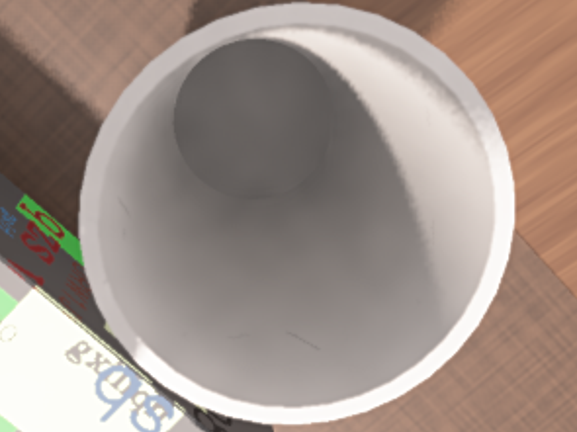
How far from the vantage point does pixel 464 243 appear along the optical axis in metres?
0.17

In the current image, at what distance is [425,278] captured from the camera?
7.03 inches

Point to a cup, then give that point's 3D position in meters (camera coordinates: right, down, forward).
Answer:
(296, 214), at (0.002, 0.000, 0.246)

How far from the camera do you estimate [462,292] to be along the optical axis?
16.4 cm

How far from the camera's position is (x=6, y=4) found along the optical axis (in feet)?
0.81

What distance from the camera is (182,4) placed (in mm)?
252

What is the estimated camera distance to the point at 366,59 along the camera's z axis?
0.18 meters
